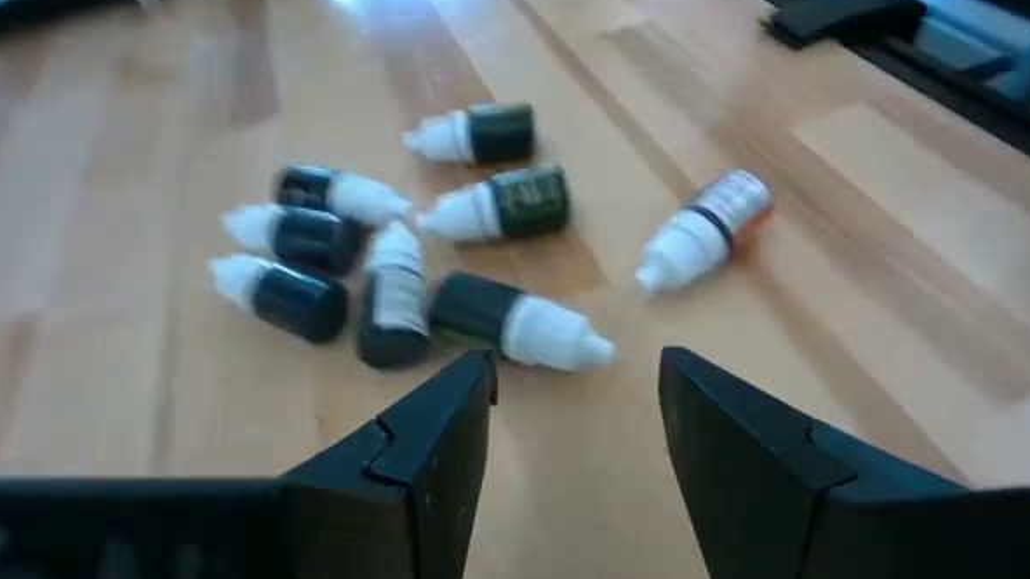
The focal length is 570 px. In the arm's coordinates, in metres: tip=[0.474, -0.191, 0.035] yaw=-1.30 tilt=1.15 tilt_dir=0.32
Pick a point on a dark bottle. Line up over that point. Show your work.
Dark bottle: at (394, 339)
Spot straight below the gripper: (588, 458)
Offset right in the image ≈ -0.046 m
Offset up in the image ≈ 0.027 m
Image right, in the arm's axes = (cos(yaw), sin(yaw)) = (cos(-1.30), sin(-1.30)) = (0.267, -0.964)
Image up, in the arm's axes = (-sin(yaw), cos(yaw)) = (0.964, 0.267)
Move = offset right · image right + offset up · image up = -0.046 · (0.267, -0.964) + 0.027 · (0.964, 0.267) = (0.014, 0.052) m
New position = tip + move = (0.474, -0.191) + (0.014, 0.052) = (0.488, -0.139) m
Distance to move = √(0.014² + 0.052²) = 0.054 m
Lined up before the move (within 0.02 m)? 0.054 ≥ 0.02, so no
